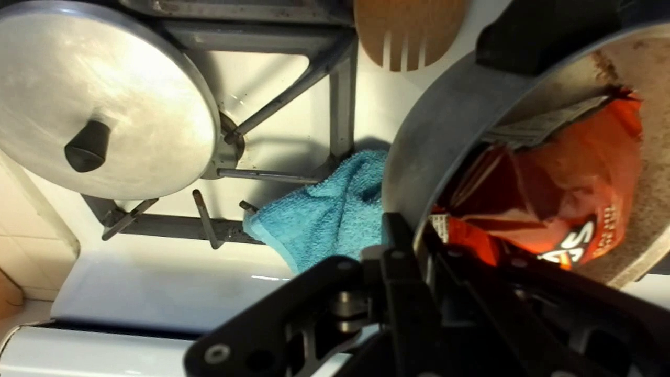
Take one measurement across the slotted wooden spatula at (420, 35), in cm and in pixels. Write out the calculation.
Real size ≈ 6.0 cm
Endpoints: (358, 35), (456, 35)
Size in pixels = 456 - 358 = 98 px
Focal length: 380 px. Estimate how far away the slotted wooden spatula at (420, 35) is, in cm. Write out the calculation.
Depth = focal length * real size / size in pixels = 380 * 6.0 / 98 = 23.3 cm
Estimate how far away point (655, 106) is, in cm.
16.5
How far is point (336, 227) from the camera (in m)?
0.315
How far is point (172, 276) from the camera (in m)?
0.436
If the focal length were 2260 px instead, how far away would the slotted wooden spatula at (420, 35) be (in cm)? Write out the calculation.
Depth = focal length * real size / size in pixels = 2260 * 6.0 / 98 = 138.4 cm
